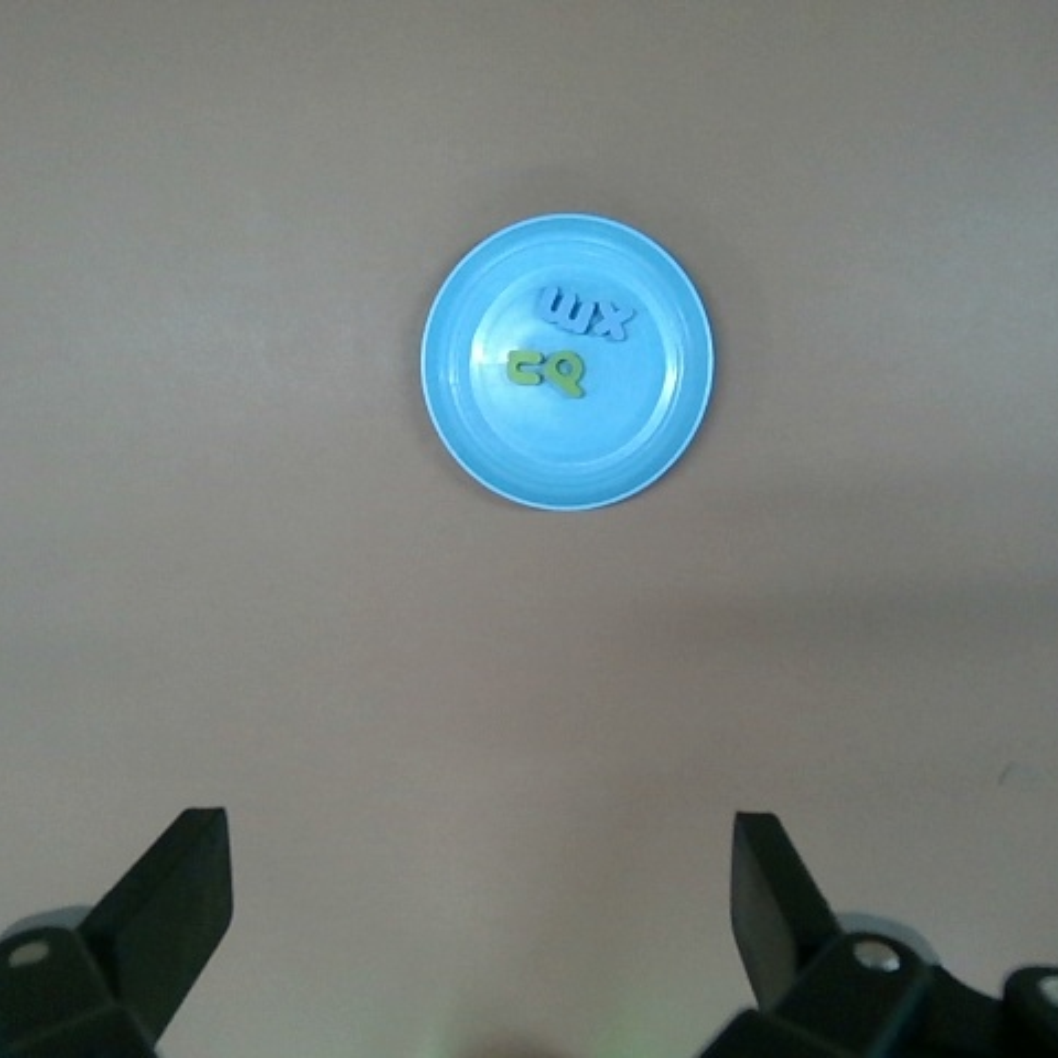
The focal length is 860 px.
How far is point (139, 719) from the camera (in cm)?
66.1
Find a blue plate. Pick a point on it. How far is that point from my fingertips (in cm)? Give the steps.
Where the fingertips would meet: pixel (480, 861), depth ≈ 16.4 cm
Blue plate: pixel (567, 340), depth ≈ 59.9 cm
Ahead = object depth - fingertip depth = 59.9 - 16.4 = 43.5 cm
Right of the fingertips ≈ 3.4 cm
Down from the fingertips ≈ -20.1 cm
Straight-line distance = sqrt(ahead^2 + right^2 + down^2) = sqrt(43.5^2 + 3.4^2 + (-20.1)^2) = 48.0 cm
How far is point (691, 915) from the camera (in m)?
0.673
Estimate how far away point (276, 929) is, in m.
0.687
